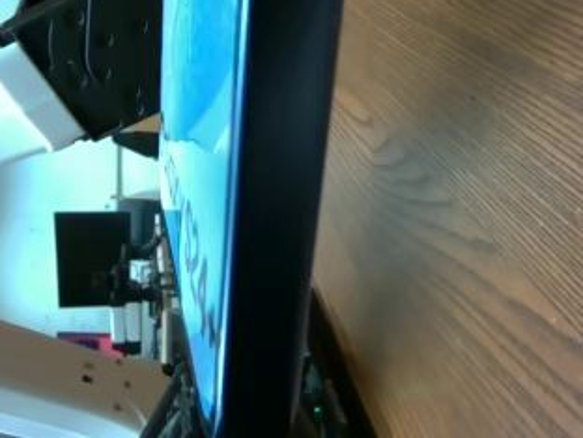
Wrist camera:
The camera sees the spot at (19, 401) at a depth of 355 mm.
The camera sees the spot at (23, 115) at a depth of 236 mm.
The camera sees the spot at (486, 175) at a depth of 323 mm.
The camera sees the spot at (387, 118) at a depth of 438 mm.
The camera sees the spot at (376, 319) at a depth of 462 mm.
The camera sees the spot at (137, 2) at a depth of 206 mm.
